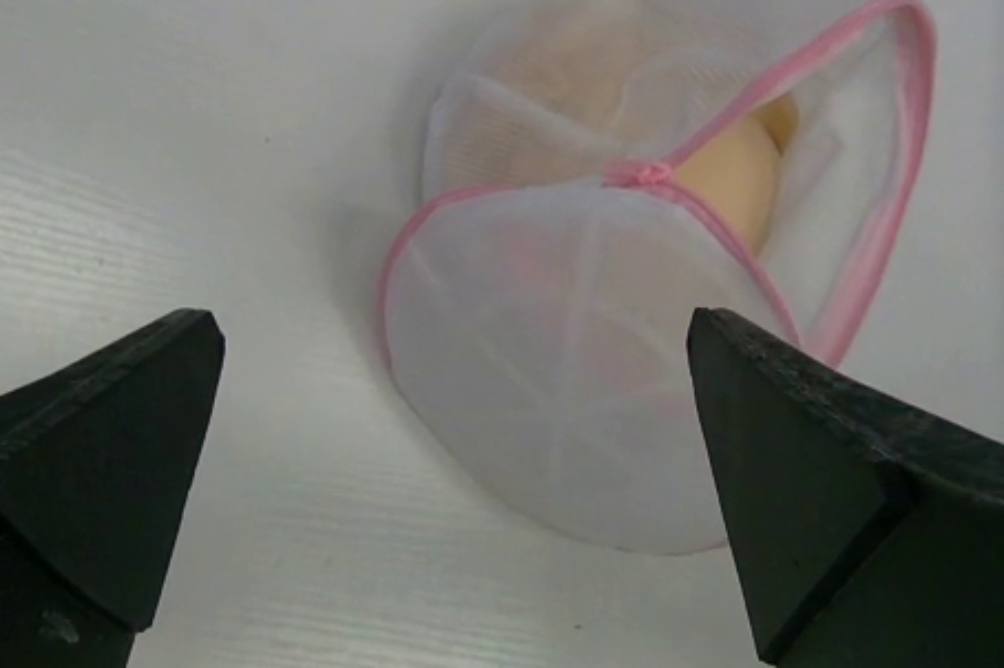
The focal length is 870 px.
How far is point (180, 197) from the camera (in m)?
0.32
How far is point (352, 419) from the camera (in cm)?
33.6
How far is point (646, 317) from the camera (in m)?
0.29
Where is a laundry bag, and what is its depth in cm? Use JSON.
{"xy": [688, 131], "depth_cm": 28.2}
